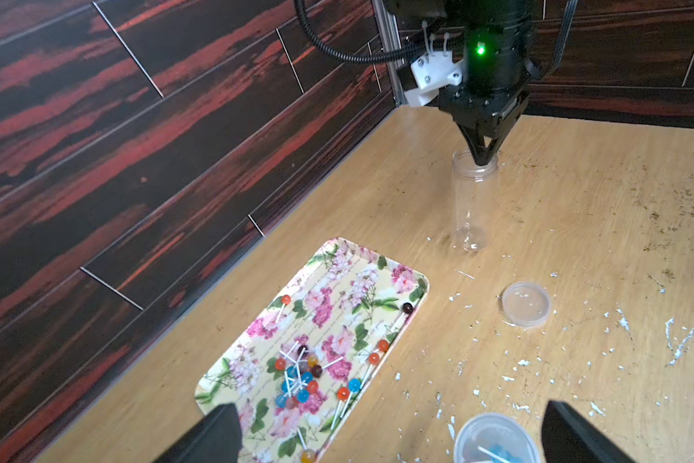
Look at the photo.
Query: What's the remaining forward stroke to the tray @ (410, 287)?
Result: 311 mm
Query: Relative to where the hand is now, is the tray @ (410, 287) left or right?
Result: Right
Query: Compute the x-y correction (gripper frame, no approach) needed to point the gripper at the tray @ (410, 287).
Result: 36 mm to the right / 171 mm down
